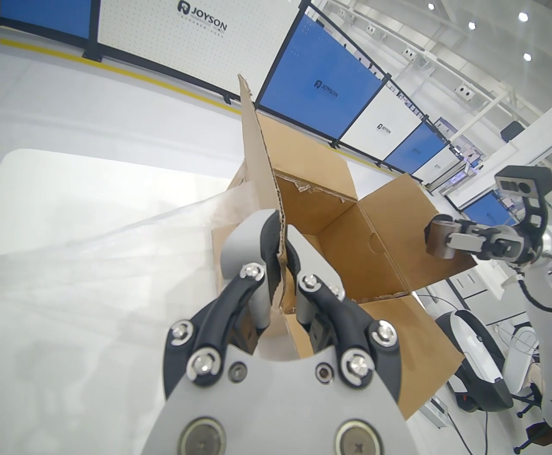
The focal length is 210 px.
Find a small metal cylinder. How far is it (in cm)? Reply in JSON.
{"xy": [437, 244], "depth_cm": 30.0}
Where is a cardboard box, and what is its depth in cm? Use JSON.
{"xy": [371, 239], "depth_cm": 45.2}
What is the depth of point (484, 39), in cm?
405.6
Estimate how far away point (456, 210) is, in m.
5.511
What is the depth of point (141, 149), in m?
1.265
